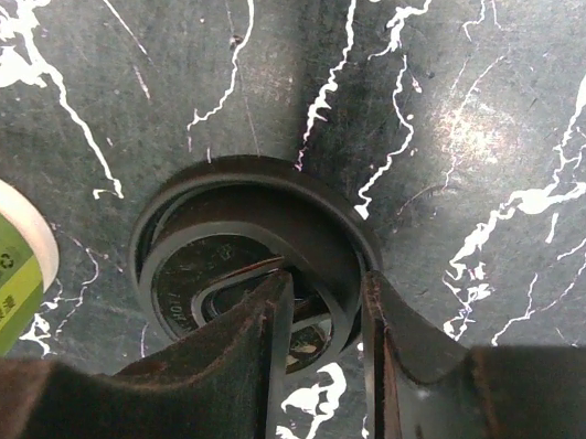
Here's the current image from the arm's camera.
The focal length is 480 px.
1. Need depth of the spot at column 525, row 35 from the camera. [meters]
0.120 meters
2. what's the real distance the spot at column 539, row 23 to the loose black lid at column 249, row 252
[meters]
0.104 meters
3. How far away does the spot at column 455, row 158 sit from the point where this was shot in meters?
0.141 meters
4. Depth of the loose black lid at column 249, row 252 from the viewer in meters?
0.150 meters
